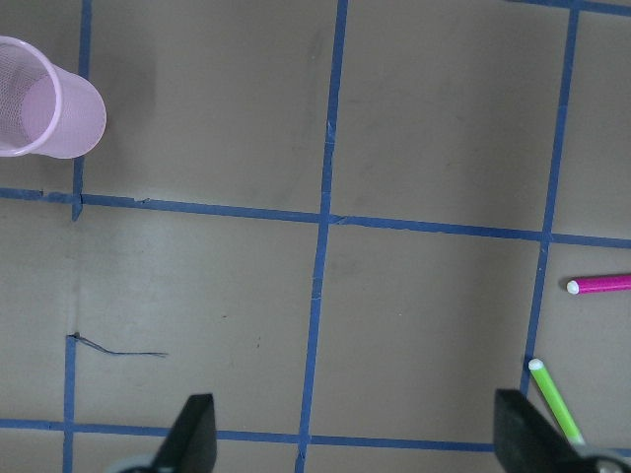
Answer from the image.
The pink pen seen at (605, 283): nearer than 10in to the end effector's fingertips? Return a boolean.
false
